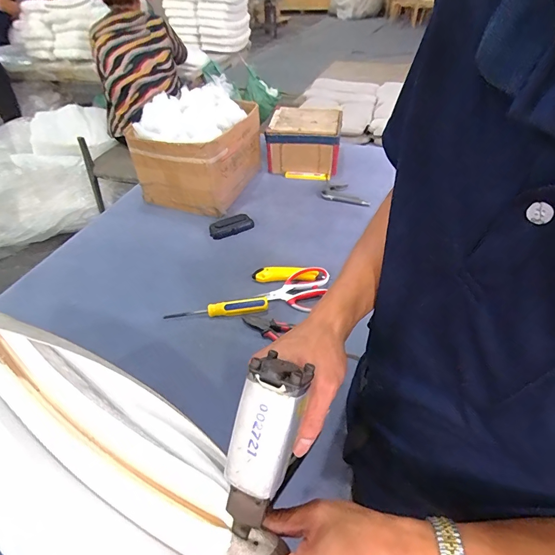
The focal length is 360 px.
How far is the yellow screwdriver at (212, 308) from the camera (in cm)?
69.2
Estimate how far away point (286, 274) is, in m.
0.759
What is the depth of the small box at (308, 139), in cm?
112.9
